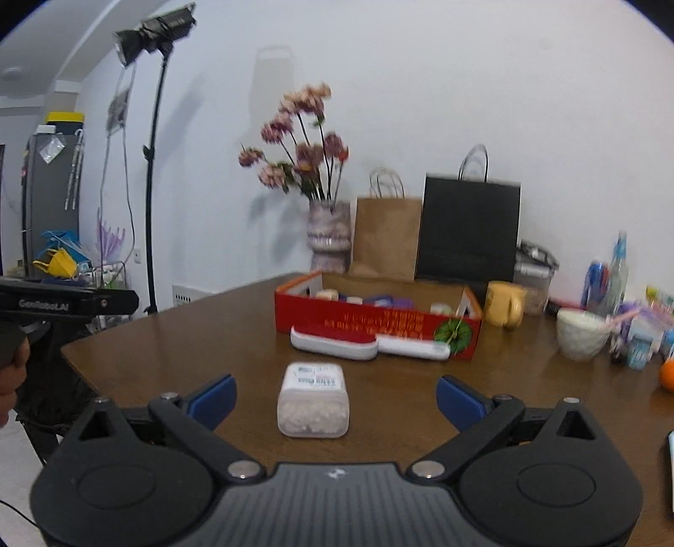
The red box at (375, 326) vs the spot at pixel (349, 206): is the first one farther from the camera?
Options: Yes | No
No
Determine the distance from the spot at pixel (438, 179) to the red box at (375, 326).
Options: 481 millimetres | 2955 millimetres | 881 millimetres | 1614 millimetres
481 millimetres
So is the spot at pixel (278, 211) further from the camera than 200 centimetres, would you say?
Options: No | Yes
No
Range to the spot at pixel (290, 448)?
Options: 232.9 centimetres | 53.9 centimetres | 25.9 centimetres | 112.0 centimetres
25.9 centimetres
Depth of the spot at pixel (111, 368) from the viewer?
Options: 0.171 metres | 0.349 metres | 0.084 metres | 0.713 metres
0.349 metres
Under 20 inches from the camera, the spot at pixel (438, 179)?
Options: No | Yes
No
